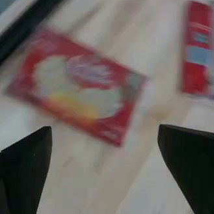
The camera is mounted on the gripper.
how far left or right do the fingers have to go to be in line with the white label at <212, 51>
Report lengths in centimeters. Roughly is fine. 21 centimeters right or so.
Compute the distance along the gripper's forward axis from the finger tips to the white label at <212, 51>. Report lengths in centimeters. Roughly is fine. Something like 27 centimeters.
